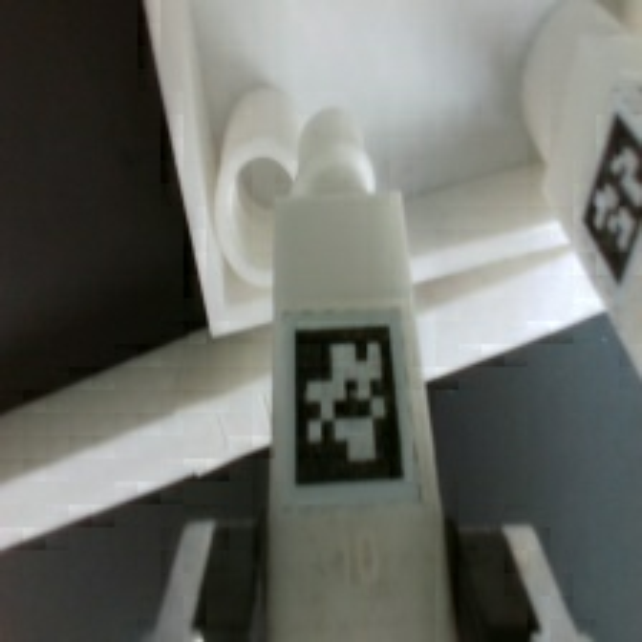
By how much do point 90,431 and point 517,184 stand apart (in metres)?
0.187

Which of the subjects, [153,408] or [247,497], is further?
[247,497]

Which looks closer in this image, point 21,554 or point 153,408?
point 153,408

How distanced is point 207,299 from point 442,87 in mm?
100

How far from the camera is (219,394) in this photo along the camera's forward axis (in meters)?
0.184

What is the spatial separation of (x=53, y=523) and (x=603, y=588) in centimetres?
31.9

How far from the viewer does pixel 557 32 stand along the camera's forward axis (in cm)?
16.2

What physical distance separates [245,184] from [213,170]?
14 mm

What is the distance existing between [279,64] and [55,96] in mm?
83

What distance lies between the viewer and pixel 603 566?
0.287 metres

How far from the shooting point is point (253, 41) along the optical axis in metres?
0.164

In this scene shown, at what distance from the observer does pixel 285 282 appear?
0.286ft

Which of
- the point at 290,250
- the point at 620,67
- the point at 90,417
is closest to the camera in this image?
the point at 290,250

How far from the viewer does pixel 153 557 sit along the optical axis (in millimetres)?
259

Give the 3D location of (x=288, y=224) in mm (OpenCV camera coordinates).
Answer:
(-8, -10, 92)

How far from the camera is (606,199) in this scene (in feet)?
0.432

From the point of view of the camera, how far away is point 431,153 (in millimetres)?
183

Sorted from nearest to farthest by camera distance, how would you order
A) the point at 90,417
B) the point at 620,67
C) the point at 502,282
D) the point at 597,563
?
the point at 620,67
the point at 502,282
the point at 90,417
the point at 597,563

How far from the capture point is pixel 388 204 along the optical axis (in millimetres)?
95

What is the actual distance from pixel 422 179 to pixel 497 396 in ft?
0.284

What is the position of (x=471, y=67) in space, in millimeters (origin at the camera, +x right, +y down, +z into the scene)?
(55, -53, 172)

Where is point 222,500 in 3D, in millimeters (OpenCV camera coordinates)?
(-56, 56, 247)

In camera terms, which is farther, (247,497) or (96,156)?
(247,497)
